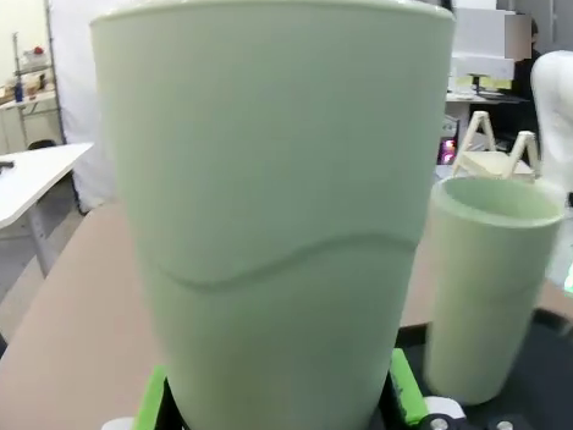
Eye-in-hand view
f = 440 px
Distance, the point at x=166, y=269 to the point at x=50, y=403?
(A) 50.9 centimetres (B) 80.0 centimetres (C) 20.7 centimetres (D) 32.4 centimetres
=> D
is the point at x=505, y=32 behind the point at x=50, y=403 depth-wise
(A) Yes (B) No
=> A
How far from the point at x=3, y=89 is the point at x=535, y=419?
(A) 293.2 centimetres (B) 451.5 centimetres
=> B
